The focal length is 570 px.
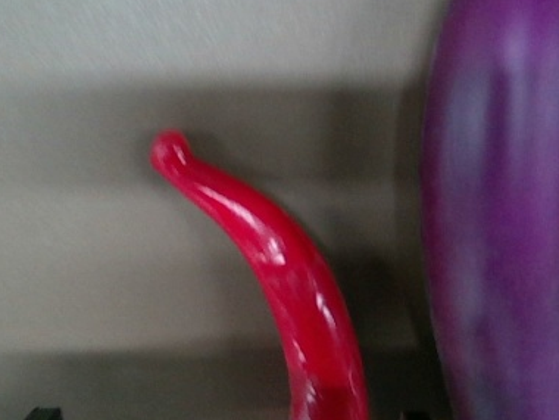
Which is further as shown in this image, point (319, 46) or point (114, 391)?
point (114, 391)

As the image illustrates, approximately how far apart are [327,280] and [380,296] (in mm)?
23

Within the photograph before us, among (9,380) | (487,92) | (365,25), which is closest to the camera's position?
(487,92)

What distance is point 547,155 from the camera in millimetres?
141

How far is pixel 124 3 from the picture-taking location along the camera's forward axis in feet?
0.494

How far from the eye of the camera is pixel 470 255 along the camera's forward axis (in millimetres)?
153

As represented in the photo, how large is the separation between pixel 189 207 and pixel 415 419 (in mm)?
85

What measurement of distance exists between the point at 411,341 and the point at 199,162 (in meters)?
0.091

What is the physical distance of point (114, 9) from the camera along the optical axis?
0.151m

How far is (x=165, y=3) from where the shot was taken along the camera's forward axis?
0.152 meters

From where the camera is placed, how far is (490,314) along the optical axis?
157 mm

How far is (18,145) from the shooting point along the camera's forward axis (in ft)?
0.520

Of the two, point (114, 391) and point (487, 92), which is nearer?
point (487, 92)

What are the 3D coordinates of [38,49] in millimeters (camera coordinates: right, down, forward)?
(-65, -43, 152)

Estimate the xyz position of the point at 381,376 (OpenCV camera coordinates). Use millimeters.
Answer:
(34, 56, 191)

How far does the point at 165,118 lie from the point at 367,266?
3.00 inches

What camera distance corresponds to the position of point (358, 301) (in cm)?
18.3
